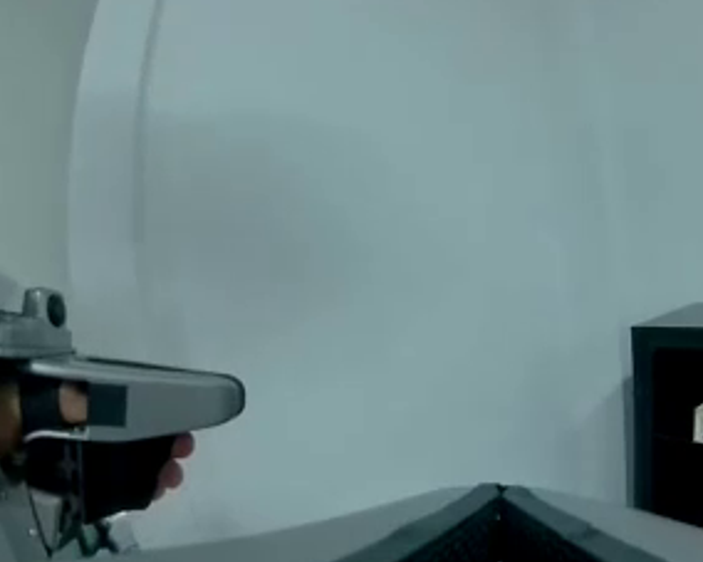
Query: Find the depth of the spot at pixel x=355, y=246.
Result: Roughly 67.0 cm.
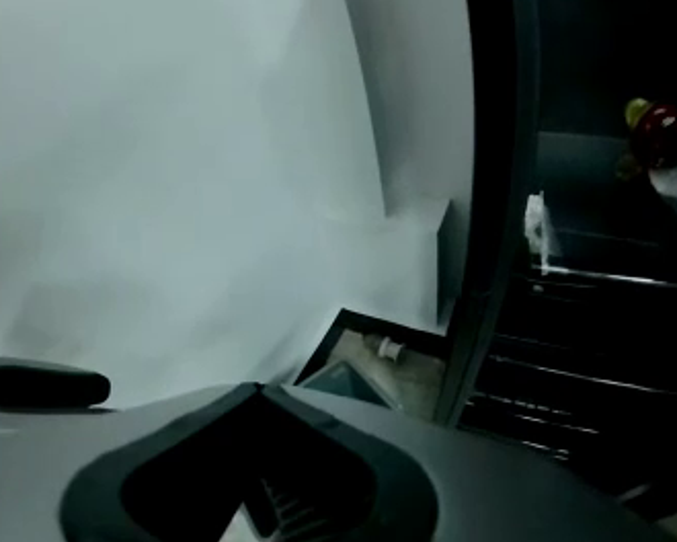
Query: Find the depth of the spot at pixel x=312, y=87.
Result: Roughly 46.2 cm.
